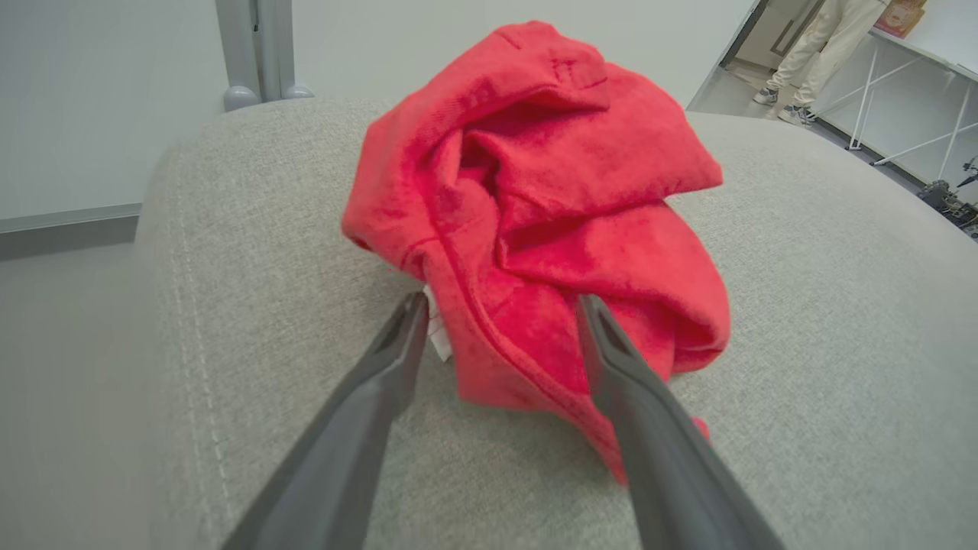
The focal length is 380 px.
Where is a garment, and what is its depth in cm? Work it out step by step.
Pixel: (833, 20)
Endpoints: (806, 29), (847, 59)
Apparent size = √((847 - 806)² + (59 - 29)²) = 51 px
Actual size ≈ 32.2 cm
Depth = focal length × actual size / apparent size = 380 × 32.2 / 51 = 239.9 cm
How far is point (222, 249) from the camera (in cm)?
18.2
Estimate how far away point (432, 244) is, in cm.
11.0
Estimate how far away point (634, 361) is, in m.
0.083
